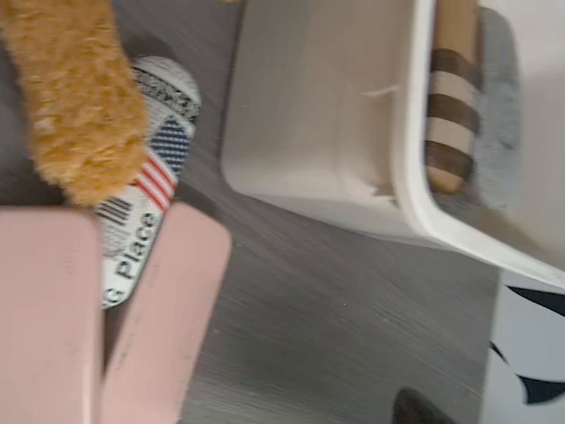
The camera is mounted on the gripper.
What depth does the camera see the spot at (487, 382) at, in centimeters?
Approx. 87.3 centimeters.
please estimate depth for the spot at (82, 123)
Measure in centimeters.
Approx. 19.0 centimeters.
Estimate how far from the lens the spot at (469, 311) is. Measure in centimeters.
Approx. 73.9 centimeters.
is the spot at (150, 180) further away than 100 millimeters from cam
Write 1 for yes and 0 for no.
1
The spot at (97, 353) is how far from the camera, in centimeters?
Approx. 21.3 centimeters.
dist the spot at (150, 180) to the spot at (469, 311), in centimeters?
Approx. 62.3 centimeters.
